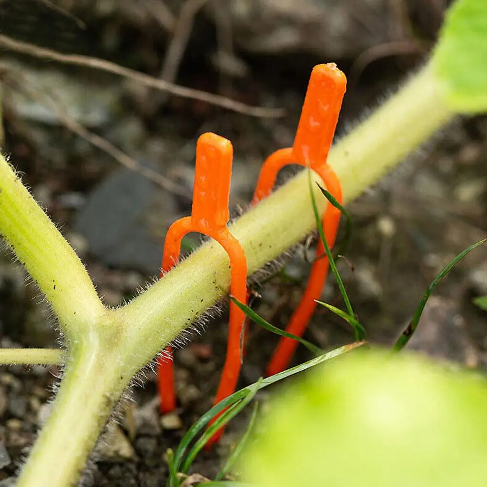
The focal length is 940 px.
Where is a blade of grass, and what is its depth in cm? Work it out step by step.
Pixel: (247, 391)
Edges: (175, 451), (362, 342)
Apparent size = sqrt((362 - 175)**2 + (451 - 342)**2) = 216 px
True size ~ 6.1 cm
Distance from the camera = focal length * true size / apparent size = 940 * 6.1 / 216 = 26.5 cm
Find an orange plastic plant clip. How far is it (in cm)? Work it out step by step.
Pixel: (214, 227)
Edges: (214, 135), (214, 440)
Apparent size = 440 - 135 = 305 px
True size ~ 8.7 cm
Distance from the camera = focal length * true size / apparent size = 940 * 8.7 / 305 = 26.8 cm
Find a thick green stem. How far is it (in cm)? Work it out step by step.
Pixel: (293, 209)
Edges: (130, 332), (439, 95)
Apparent size = sqrt((439 - 130)**2 + (332 - 95)**2) = 389 px
True size ~ 12.8 cm
Distance from the camera = focal length * true size / apparent size = 940 * 12.8 / 389 = 30.9 cm
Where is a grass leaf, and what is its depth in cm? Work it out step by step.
Pixel: (327, 246)
Edges: (306, 169), (350, 315)
Apparent size = sqrt((350 - 306)**2 + (315 - 169)**2) = 152 px
True size ~ 4.5 cm
Distance from the camera = focal length * true size / apparent size = 940 * 4.5 / 152 = 27.8 cm
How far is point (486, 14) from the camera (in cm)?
21.0
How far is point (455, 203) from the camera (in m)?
0.432
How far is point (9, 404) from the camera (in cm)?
32.3
